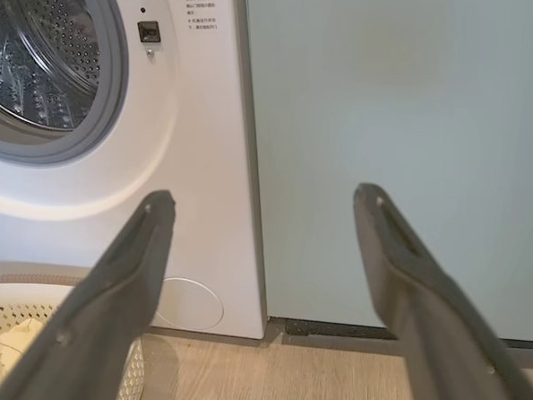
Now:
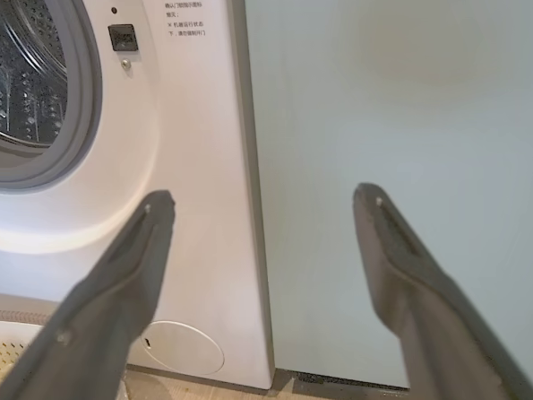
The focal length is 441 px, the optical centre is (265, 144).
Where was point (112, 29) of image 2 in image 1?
[140, 25]
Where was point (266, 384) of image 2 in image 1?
[259, 335]
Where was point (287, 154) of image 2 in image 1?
[278, 124]
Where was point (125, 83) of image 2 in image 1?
[149, 69]
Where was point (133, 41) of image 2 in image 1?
[156, 35]
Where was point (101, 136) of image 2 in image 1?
[124, 115]
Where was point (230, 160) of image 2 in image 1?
[233, 130]
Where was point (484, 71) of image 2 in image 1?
[426, 55]
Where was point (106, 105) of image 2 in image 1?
[130, 88]
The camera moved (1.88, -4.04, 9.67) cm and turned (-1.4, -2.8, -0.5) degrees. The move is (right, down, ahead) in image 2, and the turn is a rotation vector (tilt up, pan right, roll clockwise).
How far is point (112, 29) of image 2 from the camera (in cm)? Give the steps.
In image 1: (140, 25)
Lens distortion: small
With the camera's turn undone = (140, 25) rotated by (1.4, 2.8, 0.5) degrees = (163, 14)
Disparity in x = 163 − 112 = 51 px
Pixels from centre = 163 − 265 = -102 px
Depth = (focal length × move right − pixels from centre × move ahead) / disparity = (441 × 1.88 − (-102) × 9.67) / 51 = (829.08 − (-986.34)) / 51 = 1815.42 / 51 = 35.6 cm
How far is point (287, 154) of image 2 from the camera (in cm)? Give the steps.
In image 1: (278, 124)
Lens distortion: small
With the camera's turn undone = (278, 124) rotated by (1.4, 2.8, 0.5) degrees = (300, 113)
Disparity in y = 113 − 154 = -41 px
Pixels from centre = 113 − 144 = -31 px
Depth = (focal length × move down − pixels from centre × move ahead) / disparity = (441 × (-4.04) − (-31) × 9.67) / (-41) = (-1781.64 − (-299.77)) / (-41) = -1481.87 / (-41) = 36.1 cm
